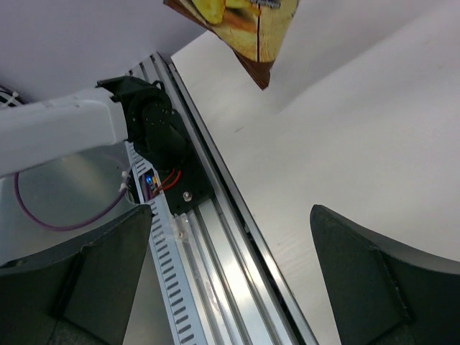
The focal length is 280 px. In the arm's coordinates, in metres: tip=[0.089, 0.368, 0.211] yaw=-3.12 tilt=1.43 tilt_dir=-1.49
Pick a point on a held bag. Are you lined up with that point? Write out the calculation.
Held bag: at (248, 32)
Spot straight below the gripper: (305, 279)
Gap right in the picture: about 0.004 m
Gap up in the picture: about 0.217 m
Picture right, in the arm's axes = (cos(yaw), sin(yaw)) = (cos(-3.12), sin(-3.12)) = (-1.000, -0.022)
Picture up, in the arm's axes = (-sin(yaw), cos(yaw)) = (0.022, -1.000)
Move = gap right * picture right + gap up * picture up = 0.004 * (-1.000, -0.022) + 0.217 * (0.022, -1.000) = (0.001, -0.217) m
New position = tip + move = (0.089, 0.368) + (0.001, -0.217) = (0.090, 0.151) m
Length of the move = sqrt(0.001^2 + (-0.217)^2) = 0.217 m
Lined up (within 0.02 m)? 0.217 >= 0.02, so no
